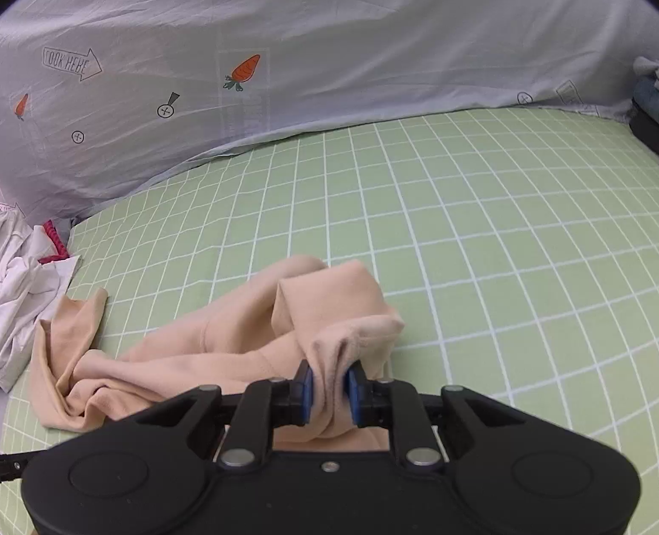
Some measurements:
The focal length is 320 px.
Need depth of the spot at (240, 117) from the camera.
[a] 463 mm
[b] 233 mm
a
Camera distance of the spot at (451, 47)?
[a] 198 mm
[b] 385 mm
b
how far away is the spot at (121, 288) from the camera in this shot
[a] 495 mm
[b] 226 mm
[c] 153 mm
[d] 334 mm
d
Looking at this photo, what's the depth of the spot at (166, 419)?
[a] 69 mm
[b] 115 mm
a
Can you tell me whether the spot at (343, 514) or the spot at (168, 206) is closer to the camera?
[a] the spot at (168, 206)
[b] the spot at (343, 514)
b
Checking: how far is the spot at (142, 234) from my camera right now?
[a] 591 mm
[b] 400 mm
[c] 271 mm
b
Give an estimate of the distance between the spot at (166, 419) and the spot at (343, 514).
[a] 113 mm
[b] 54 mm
b
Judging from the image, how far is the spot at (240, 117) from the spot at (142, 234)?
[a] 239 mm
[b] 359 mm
a
